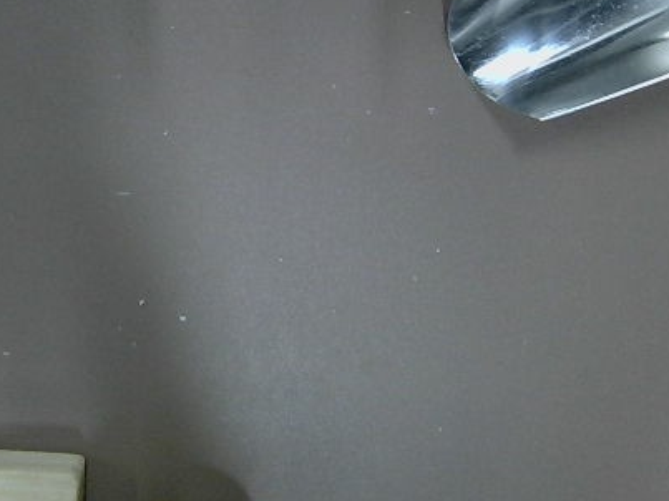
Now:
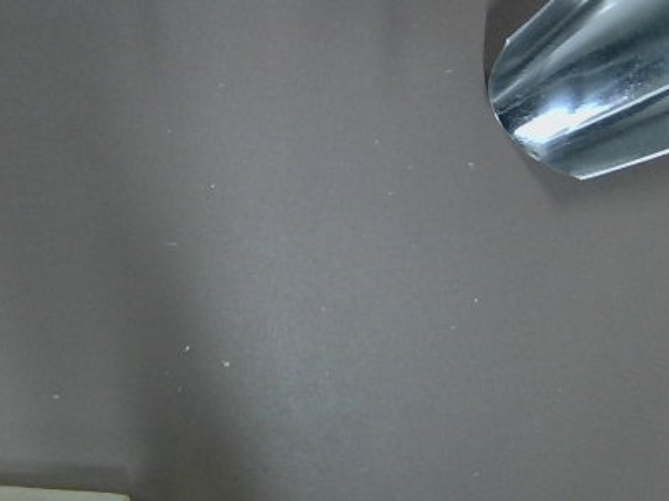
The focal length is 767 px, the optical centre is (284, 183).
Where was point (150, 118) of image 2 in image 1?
[98, 62]
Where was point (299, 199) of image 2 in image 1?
[255, 146]
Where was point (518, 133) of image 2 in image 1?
[477, 75]
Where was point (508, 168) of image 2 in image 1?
[468, 111]
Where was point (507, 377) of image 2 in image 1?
[470, 329]
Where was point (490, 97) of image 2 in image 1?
[449, 37]
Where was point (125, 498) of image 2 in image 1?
[79, 458]
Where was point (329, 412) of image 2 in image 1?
[289, 367]
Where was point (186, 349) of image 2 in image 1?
[141, 303]
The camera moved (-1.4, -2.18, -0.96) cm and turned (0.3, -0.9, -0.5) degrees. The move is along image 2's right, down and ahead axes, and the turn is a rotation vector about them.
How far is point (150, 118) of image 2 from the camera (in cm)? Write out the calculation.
Same point in image 1: (98, 62)
Lens distortion: small
Without the rotation = (98, 62) rotated by (-0.3, 0.9, 0.5) degrees = (112, 65)
Parallax in y = 65 − 118 = -53 px
Pixels from centre = 65 − 183 = -118 px
Depth = (focal length × move down − pixels from centre × move ahead) / parallax = (767 × (-2.18) − (-118) × (-0.96)) / (-53) = (-1672.06 − 113.28) / (-53) = -1785.34 / (-53) = 33.7 cm
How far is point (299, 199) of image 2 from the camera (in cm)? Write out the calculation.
Same point in image 1: (255, 146)
Lens distortion: small
Without the rotation = (255, 146) rotated by (-0.3, 0.9, 0.5) degrees = (267, 150)
Parallax in y = 150 − 199 = -49 px
Pixels from centre = 150 − 183 = -33 px
Depth = (focal length × move down − pixels from centre × move ahead) / parallax = (767 × (-2.18) − (-33) × (-0.96)) / (-49) = (-1672.06 − 31.68) / (-49) = -1703.74 / (-49) = 34.8 cm
